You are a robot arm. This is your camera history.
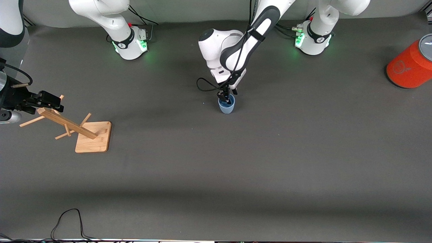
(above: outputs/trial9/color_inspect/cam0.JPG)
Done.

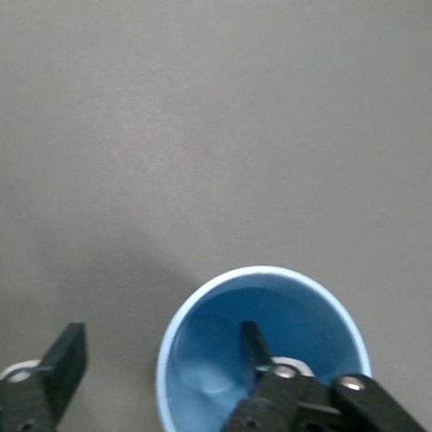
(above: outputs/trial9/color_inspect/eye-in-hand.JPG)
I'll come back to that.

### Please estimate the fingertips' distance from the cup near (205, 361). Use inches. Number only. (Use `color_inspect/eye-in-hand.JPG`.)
2.6

